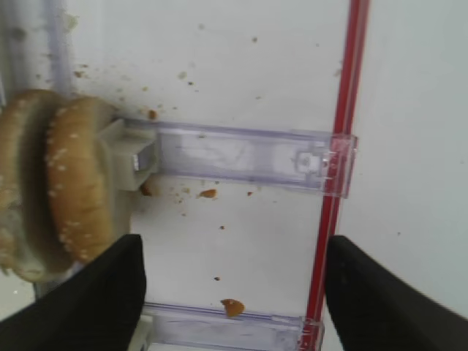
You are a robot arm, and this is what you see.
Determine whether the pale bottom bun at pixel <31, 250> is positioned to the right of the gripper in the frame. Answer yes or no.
no

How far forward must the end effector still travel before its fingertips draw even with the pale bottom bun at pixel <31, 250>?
0.027 m

